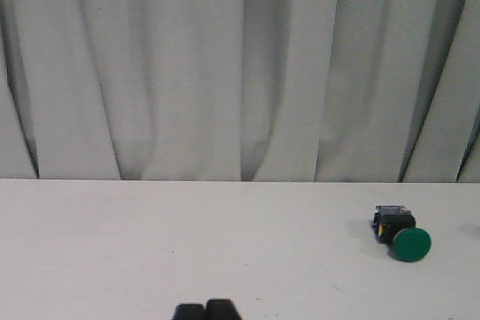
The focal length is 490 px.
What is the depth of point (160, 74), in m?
0.60
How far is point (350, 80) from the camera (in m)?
0.61
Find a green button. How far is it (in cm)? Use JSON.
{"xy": [411, 242], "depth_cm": 50.5}
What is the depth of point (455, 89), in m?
0.61
